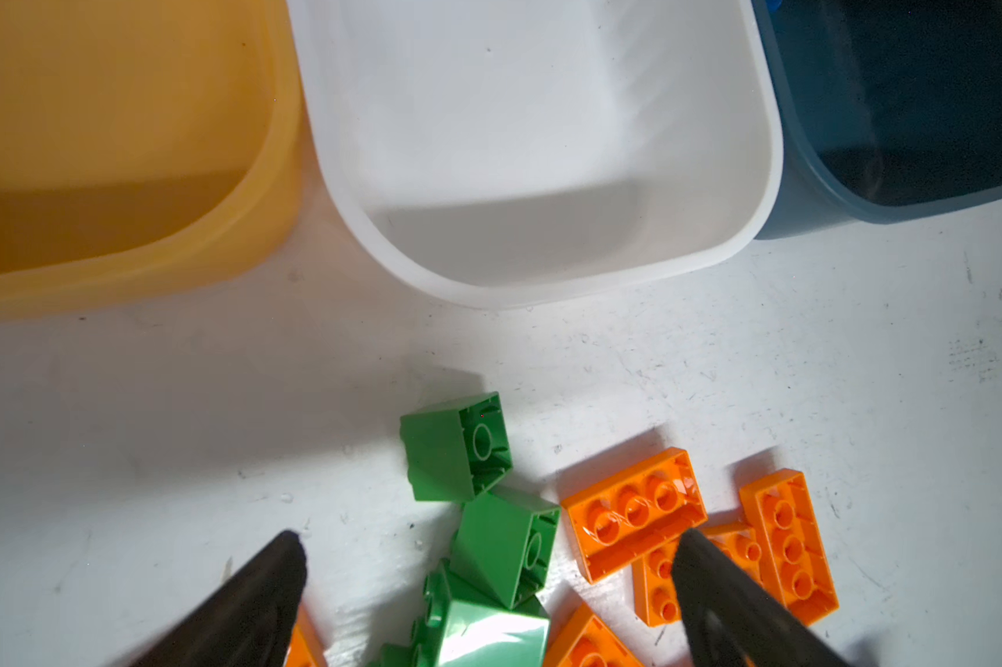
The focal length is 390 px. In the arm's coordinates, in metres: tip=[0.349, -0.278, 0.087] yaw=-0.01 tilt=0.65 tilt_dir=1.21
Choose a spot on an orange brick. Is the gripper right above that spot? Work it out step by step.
Orange brick: at (587, 655)
Where the gripper would land: (447, 491)
Gap right in the picture: about 0.062 m
Gap up in the picture: about -0.067 m
Picture right, in the arm's axes = (cos(yaw), sin(yaw)) = (cos(-0.01), sin(-0.01)) = (1.000, -0.010)
Picture up, in the arm's axes = (-sin(yaw), cos(yaw)) = (0.010, 1.000)
Move = gap right * picture right + gap up * picture up = 0.062 * (1.000, -0.010) + (-0.067) * (0.010, 1.000) = (0.061, -0.068) m
Target = tip + move = (0.349, -0.278) + (0.061, -0.068) = (0.410, -0.346) m
Length of the move = sqrt(0.061^2 + (-0.068)^2) = 0.091 m
Lined up (within 0.02 m)? 0.091 >= 0.02, so no
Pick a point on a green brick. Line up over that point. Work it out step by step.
Green brick: at (455, 437)
Where the gripper would land: (447, 491)
Gap right in the picture: about 0.002 m
Gap up in the picture: about 0.019 m
Picture right, in the arm's axes = (cos(yaw), sin(yaw)) = (cos(-0.01), sin(-0.01)) = (1.000, -0.010)
Picture up, in the arm's axes = (-sin(yaw), cos(yaw)) = (0.010, 1.000)
Move = gap right * picture right + gap up * picture up = 0.002 * (1.000, -0.010) + 0.019 * (0.010, 1.000) = (0.002, 0.019) m
Target = tip + move = (0.349, -0.278) + (0.002, 0.019) = (0.351, -0.259) m
Length of the move = sqrt(0.002^2 + 0.019^2) = 0.019 m
Already lined up (within 0.02 m)? 0.019 < 0.02, so yes
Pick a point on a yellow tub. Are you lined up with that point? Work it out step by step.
Yellow tub: at (122, 136)
Where the gripper would land: (447, 491)
Gap right in the picture: about -0.122 m
Gap up in the picture: about 0.125 m
Picture right, in the arm's axes = (cos(yaw), sin(yaw)) = (cos(-0.01), sin(-0.01)) = (1.000, -0.010)
Picture up, in the arm's axes = (-sin(yaw), cos(yaw)) = (0.010, 1.000)
Move = gap right * picture right + gap up * picture up = -0.122 * (1.000, -0.010) + 0.125 * (0.010, 1.000) = (-0.121, 0.126) m
Target = tip + move = (0.349, -0.278) + (-0.121, 0.126) = (0.228, -0.152) m
Length of the move = sqrt((-0.121)^2 + 0.126^2) = 0.175 m
Lined up (within 0.02 m)? 0.175 >= 0.02, so no
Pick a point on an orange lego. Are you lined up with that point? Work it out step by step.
Orange lego: at (637, 509)
Where the gripper would land: (447, 491)
Gap right in the picture: about 0.091 m
Gap up in the picture: about -0.018 m
Picture right, in the arm's axes = (cos(yaw), sin(yaw)) = (cos(-0.01), sin(-0.01)) = (1.000, -0.010)
Picture up, in the arm's axes = (-sin(yaw), cos(yaw)) = (0.010, 1.000)
Move = gap right * picture right + gap up * picture up = 0.091 * (1.000, -0.010) + (-0.018) * (0.010, 1.000) = (0.091, -0.019) m
Target = tip + move = (0.349, -0.278) + (0.091, -0.019) = (0.440, -0.297) m
Length of the move = sqrt(0.091^2 + (-0.019)^2) = 0.093 m
Lined up (within 0.02 m)? 0.093 >= 0.02, so no
